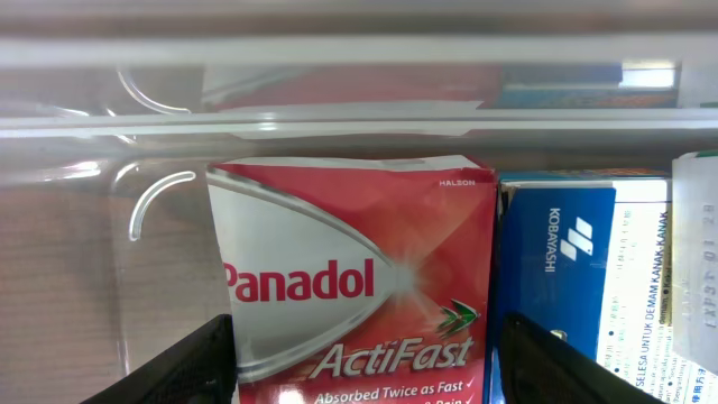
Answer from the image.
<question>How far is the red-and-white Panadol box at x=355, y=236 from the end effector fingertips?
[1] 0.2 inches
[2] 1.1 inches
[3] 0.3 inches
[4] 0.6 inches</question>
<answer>[2] 1.1 inches</answer>
